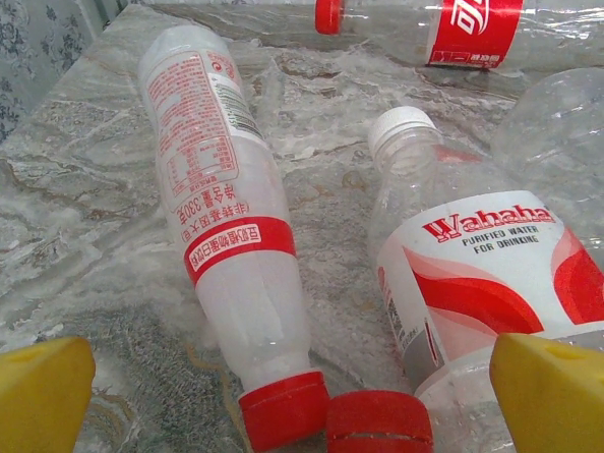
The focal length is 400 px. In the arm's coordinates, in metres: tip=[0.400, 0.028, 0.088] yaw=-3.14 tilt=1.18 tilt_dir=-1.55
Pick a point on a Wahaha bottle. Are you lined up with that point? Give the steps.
Wahaha bottle: at (482, 290)
Spot straight below the gripper: (295, 417)
Gap right in the image ≈ 0.055 m
Gap up in the image ≈ 0.023 m
Image right, in the arm's axes = (cos(yaw), sin(yaw)) = (cos(-3.14), sin(-3.14)) = (-1.000, -0.002)
Image up, in the arm's axes = (-sin(yaw), cos(yaw)) = (0.002, -1.000)
Move = gap right * image right + gap up * image up = 0.055 * (-1.000, -0.002) + 0.023 * (0.002, -1.000) = (-0.055, -0.023) m
Target = tip + move = (0.400, 0.028) + (-0.055, -0.023) = (0.345, 0.005) m
Length of the move = sqrt((-0.055)^2 + (-0.023)^2) = 0.060 m
Lined up (within 0.02 m)? 0.060 >= 0.02, so no
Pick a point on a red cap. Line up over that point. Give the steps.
Red cap: at (285, 410)
Spot straight below the gripper: (295, 417)
Gap right in the image ≈ -0.004 m
Gap up in the image ≈ 0.002 m
Image right, in the arm's axes = (cos(yaw), sin(yaw)) = (cos(-3.14), sin(-3.14)) = (-1.000, -0.002)
Image up, in the arm's axes = (-sin(yaw), cos(yaw)) = (0.002, -1.000)
Move = gap right * image right + gap up * image up = -0.004 * (-1.000, -0.002) + 0.002 * (0.002, -1.000) = (0.004, -0.002) m
Target = tip + move = (0.400, 0.028) + (0.004, -0.002) = (0.404, 0.026) m
Length of the move = sqrt(0.004^2 + (-0.002)^2) = 0.004 m
Lined up before the move (within 0.02 m)? 0.004 < 0.02, so yes
